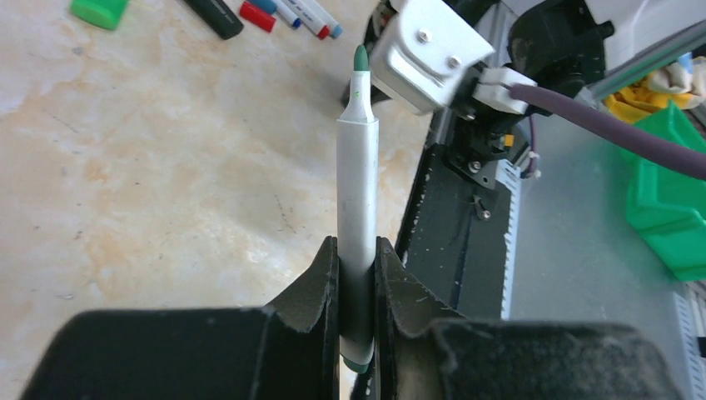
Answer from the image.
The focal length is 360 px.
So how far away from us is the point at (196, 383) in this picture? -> I'd say 31 mm.
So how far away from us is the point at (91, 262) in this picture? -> I'd say 195 mm.
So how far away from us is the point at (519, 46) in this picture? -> I'd say 341 mm.
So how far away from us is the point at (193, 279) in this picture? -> I'd say 219 mm.
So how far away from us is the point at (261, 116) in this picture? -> I'd say 285 mm.
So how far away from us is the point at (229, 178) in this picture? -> I'd say 253 mm.
